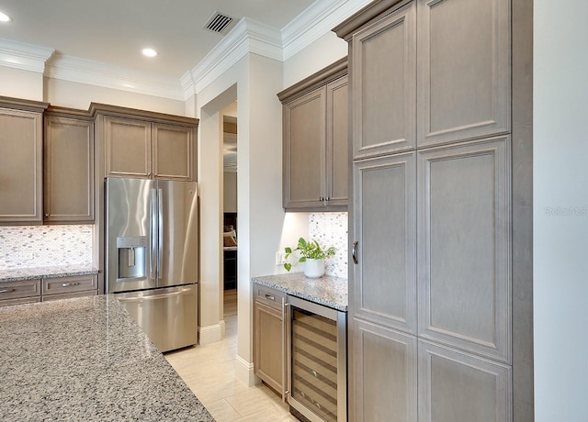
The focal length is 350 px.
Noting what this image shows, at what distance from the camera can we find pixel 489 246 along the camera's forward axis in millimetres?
1396

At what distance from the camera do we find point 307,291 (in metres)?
2.44

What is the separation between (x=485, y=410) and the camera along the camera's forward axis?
140 cm

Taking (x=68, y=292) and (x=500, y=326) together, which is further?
(x=68, y=292)

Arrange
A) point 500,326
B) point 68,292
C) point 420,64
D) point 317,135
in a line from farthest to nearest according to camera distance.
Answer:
point 68,292
point 317,135
point 420,64
point 500,326

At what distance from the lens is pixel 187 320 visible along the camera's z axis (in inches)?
149

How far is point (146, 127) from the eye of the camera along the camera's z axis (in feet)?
12.3

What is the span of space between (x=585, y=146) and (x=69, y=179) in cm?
407

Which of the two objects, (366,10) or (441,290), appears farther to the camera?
(366,10)

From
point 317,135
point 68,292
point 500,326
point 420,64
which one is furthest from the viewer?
point 68,292

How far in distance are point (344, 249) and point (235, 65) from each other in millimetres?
2000

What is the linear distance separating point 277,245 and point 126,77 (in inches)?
107

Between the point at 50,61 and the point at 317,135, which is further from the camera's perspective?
the point at 50,61

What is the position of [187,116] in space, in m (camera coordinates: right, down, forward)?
(-1.27, -1.12, 4.16)

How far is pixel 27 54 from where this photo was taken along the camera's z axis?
3.40 metres

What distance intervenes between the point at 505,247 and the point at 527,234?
9cm

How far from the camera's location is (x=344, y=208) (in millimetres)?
2508

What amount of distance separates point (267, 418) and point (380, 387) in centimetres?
112

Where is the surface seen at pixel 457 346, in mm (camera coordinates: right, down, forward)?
(701, 579, 1487)

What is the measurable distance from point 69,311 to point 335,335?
1466mm

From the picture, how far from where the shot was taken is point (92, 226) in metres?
3.88

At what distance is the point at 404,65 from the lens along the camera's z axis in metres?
1.71

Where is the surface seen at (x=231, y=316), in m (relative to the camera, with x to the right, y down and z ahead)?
(-0.91, 1.55, 5.09)
